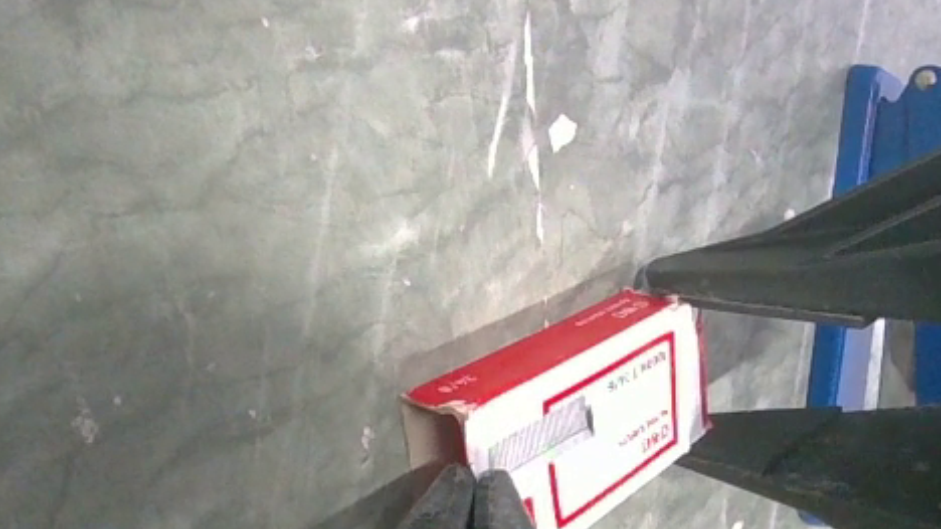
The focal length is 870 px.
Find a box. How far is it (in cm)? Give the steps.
Location: (576, 413)
Opposite edges: (529, 337), (608, 509)
Span in pixels = sqrt((608 - 529)^2 + (509 - 337)^2) = 189 px
Actual span ≈ 3.8 cm
Distance from the camera = focal length * actual span / span in pixels = 870 * 3.8 / 189 = 17.5 cm
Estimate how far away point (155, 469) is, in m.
0.119
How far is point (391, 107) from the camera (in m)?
0.140
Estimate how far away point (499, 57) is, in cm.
15.7
